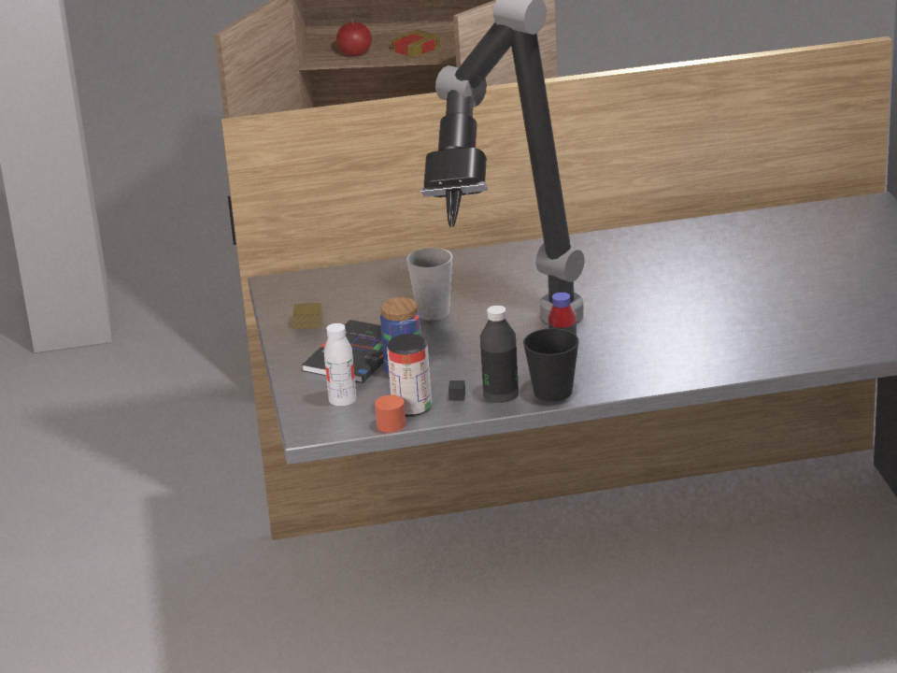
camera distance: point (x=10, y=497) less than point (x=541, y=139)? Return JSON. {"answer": false}
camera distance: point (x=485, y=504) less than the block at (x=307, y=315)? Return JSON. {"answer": false}
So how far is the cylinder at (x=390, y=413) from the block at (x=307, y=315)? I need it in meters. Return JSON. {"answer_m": 0.40}
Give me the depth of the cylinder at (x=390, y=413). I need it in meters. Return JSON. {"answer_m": 3.29}
